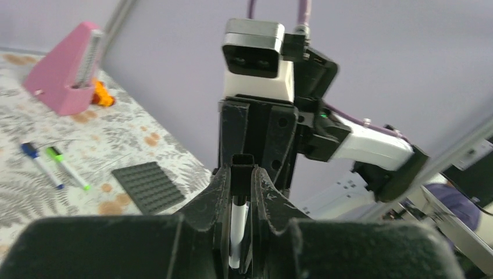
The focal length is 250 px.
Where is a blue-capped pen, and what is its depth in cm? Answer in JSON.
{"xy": [41, 165], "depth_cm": 42.5}
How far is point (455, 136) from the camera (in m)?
0.69
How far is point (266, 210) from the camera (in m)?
0.08
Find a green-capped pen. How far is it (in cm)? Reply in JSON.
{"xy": [68, 170], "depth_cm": 45.4}
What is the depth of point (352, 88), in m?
0.72
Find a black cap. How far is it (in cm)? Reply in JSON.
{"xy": [243, 165], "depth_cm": 13.9}
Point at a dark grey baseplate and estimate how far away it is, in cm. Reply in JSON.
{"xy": [148, 186], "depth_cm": 56.1}
